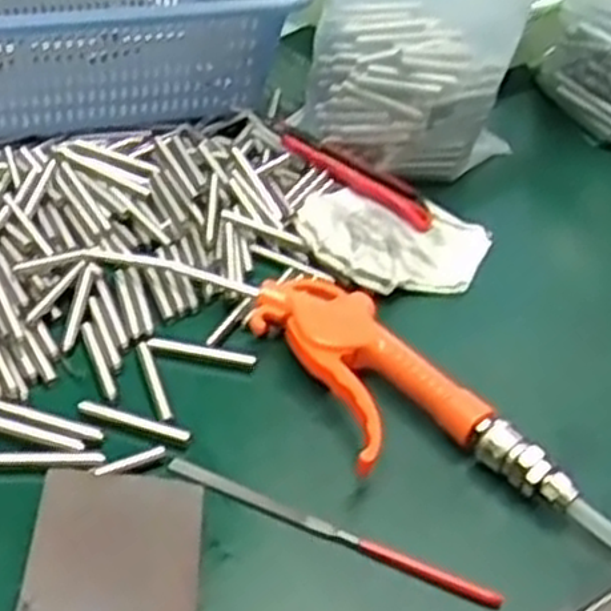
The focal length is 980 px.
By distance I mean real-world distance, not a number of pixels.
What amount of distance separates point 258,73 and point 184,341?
0.243 metres

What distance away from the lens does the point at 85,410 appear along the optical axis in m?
0.483

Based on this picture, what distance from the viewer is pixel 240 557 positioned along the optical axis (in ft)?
1.392

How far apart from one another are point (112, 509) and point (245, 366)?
0.442 ft

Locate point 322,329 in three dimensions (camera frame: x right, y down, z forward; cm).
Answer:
(0.9, 1.3, 52.2)

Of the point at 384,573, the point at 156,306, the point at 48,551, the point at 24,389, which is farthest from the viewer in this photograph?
the point at 156,306

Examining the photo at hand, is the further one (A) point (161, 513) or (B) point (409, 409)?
(B) point (409, 409)

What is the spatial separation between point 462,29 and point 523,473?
0.332 metres

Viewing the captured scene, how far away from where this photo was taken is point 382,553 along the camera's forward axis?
0.438 meters

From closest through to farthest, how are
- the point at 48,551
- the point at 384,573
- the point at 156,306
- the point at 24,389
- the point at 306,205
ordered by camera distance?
1. the point at 48,551
2. the point at 384,573
3. the point at 24,389
4. the point at 156,306
5. the point at 306,205

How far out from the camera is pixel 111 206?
1.988ft

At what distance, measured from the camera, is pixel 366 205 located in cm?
64.5

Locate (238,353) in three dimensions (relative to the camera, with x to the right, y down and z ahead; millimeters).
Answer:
(-36, 26, 529)

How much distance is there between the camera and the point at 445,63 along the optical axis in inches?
24.38

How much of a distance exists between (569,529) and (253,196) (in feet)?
0.933

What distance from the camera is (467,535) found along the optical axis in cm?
46.5

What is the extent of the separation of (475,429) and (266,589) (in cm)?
13.9

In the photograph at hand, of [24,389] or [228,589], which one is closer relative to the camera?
[228,589]

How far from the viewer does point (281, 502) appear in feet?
1.524

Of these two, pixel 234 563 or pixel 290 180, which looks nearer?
pixel 234 563

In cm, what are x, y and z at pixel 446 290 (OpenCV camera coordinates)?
(8.6, -0.9, 60.4)

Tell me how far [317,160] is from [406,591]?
32.1 centimetres

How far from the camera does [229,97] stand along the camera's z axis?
27.43 inches
